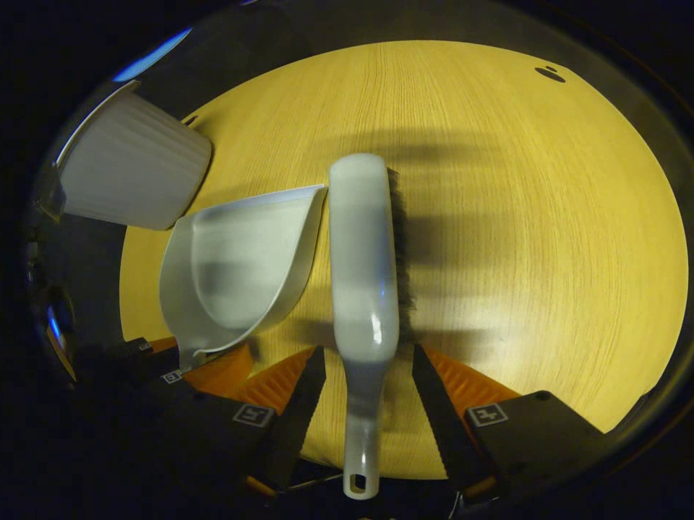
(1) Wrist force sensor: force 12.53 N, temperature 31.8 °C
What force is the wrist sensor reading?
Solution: The wrist sensor is reading a force of 12.53 N.
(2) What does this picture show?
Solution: A wide-angle view of a wood-grain tabletop with a white hand brush, a dustpan and a ribbed white bin, with black and orange gripper fingers at the bottom edge.
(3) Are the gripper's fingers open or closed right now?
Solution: Open
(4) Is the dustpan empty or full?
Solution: Empty
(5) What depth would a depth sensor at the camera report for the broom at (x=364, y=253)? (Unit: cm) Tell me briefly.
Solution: Roughly 11.4 centimetres from the viewpoint.
